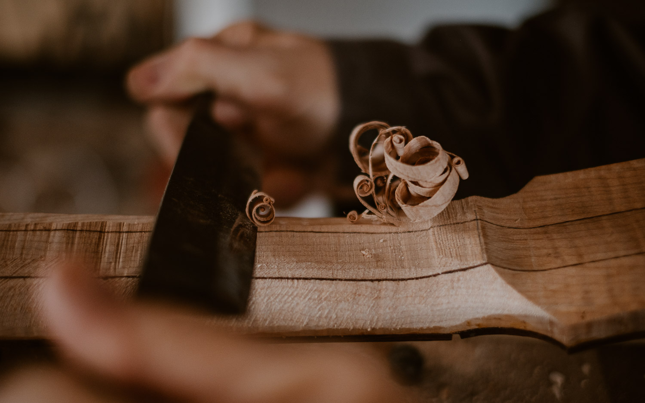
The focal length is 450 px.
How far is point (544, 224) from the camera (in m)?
0.20
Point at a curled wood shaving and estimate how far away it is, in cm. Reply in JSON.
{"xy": [402, 175], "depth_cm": 18.1}
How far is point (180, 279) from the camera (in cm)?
15.9
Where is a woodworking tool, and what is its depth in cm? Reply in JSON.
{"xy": [206, 222], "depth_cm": 18.4}
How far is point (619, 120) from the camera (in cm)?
26.3
